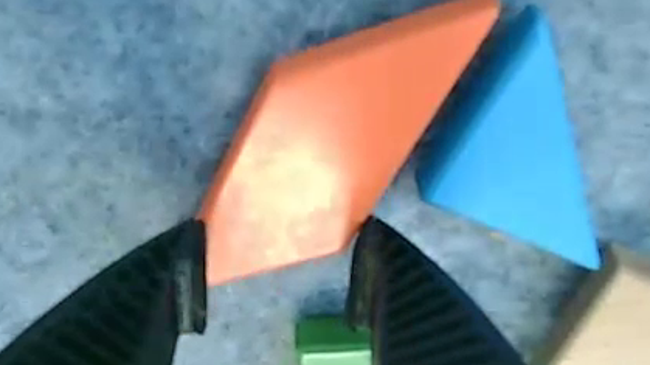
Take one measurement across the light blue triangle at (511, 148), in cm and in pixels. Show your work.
True size ≈ 2.5 cm
Edge pixels: (416, 169), (572, 135)
Size in pixels = √((572 − 416)² + (169 − 135)²) = 160 px
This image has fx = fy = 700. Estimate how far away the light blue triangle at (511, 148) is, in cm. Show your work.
Depth = focal length × true size ÷ size in pixels = 700 × 2.5 ÷ 160 = 10.9 cm
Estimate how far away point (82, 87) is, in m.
0.12
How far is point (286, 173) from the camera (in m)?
0.12
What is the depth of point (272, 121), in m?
0.11
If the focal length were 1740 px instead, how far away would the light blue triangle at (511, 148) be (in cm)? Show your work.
Depth = focal length × true size ÷ size in pixels = 1740 × 2.5 ÷ 160 = 27.2 cm
